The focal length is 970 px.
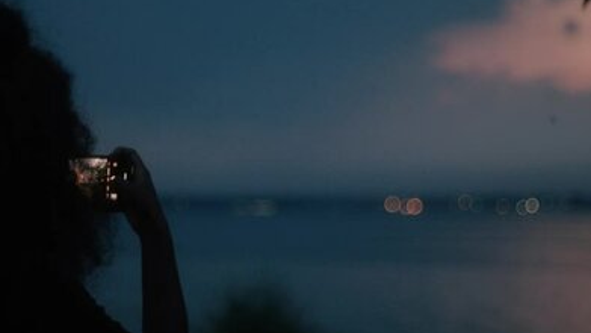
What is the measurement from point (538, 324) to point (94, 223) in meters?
39.0

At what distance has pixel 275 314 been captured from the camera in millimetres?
9650

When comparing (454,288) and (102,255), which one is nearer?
(102,255)

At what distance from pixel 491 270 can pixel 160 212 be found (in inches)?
2732

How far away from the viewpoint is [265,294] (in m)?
9.94

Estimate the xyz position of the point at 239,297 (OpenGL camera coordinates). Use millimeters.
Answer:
(-572, -1338, -9977)

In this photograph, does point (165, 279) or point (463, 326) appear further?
point (463, 326)

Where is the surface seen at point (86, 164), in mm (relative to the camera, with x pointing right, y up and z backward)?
(-421, 5, -1973)

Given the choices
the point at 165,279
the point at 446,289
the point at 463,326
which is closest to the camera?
the point at 165,279

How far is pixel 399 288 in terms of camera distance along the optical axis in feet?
175

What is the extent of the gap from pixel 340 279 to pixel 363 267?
35.6ft

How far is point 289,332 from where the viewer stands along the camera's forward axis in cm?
959

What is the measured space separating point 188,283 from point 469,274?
64.5 ft

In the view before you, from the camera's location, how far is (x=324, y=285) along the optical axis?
183 ft

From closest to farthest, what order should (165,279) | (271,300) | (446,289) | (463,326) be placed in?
1. (165,279)
2. (271,300)
3. (463,326)
4. (446,289)

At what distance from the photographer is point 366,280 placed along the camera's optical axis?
5849 cm

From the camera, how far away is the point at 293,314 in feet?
32.0

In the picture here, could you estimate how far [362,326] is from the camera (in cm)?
3767

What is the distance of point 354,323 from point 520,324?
21.9 ft

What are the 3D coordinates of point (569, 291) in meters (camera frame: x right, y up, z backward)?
(15.22, -6.94, -53.95)

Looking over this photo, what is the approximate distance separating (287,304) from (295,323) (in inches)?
8.8

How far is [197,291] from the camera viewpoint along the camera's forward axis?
164ft

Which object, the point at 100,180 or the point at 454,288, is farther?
the point at 454,288
